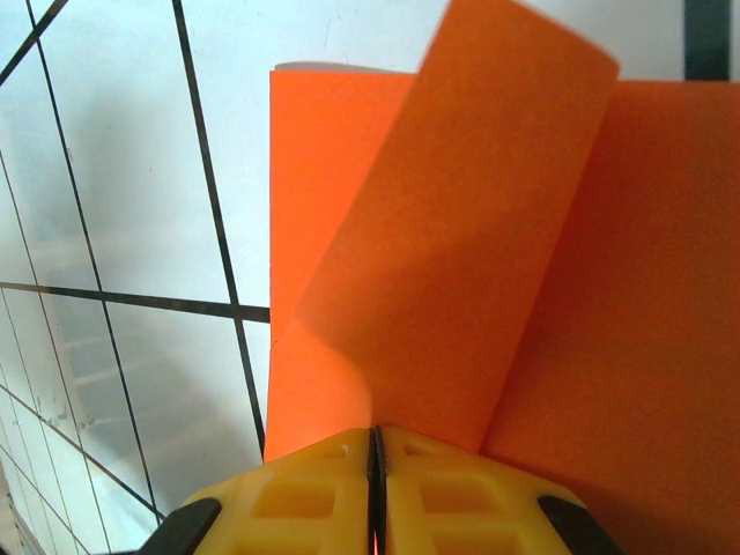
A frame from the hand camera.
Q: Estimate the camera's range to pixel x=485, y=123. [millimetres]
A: 62 mm
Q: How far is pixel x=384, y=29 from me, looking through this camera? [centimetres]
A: 7.1 cm
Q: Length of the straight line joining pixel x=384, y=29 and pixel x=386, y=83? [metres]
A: 0.008 m
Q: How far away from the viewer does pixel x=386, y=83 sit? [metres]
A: 0.072 m
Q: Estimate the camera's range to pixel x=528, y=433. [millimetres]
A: 70 mm
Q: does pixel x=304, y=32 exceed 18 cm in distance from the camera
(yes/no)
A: no
